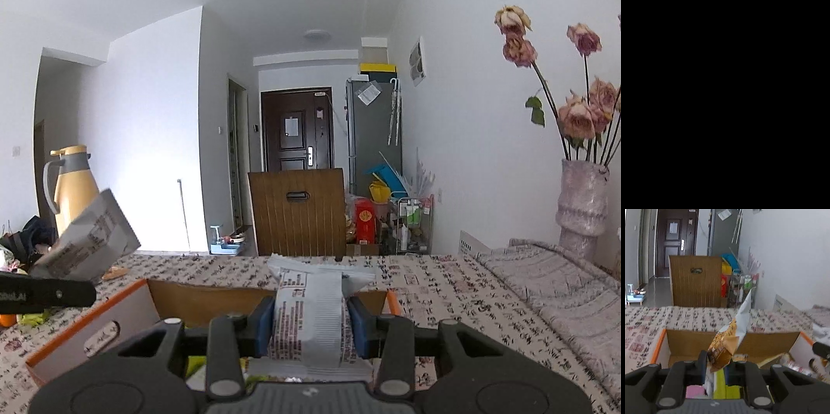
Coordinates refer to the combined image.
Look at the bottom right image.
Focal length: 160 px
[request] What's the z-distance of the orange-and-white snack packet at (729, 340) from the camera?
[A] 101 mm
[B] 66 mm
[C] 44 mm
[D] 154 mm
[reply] [A] 101 mm
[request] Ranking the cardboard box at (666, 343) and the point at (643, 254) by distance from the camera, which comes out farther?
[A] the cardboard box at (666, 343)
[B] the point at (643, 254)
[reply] [B] the point at (643, 254)
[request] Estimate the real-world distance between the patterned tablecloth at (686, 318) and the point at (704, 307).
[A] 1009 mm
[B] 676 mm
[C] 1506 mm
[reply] [B] 676 mm
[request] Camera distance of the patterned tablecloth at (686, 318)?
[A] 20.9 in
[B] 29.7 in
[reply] [A] 20.9 in
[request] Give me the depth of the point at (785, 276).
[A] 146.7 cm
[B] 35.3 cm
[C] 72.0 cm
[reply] [A] 146.7 cm
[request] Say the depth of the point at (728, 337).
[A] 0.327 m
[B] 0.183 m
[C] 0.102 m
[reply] [C] 0.102 m
